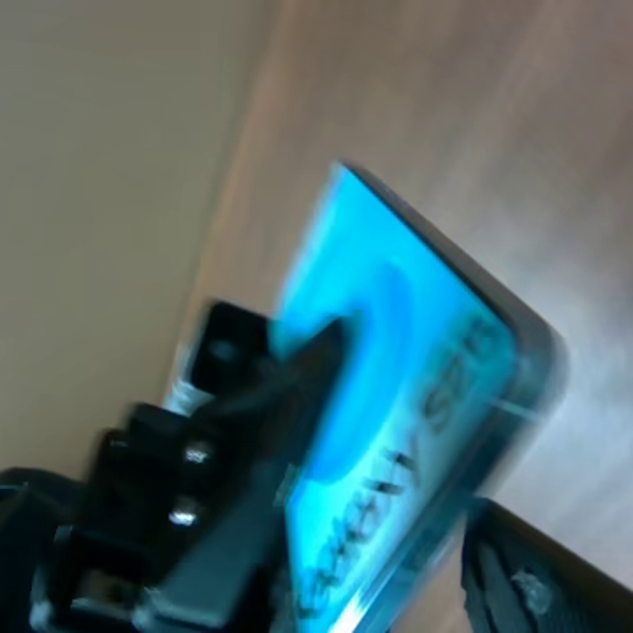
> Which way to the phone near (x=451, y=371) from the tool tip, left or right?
Right
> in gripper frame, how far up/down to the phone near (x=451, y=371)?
24 mm up
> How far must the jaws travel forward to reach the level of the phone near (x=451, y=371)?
9 mm
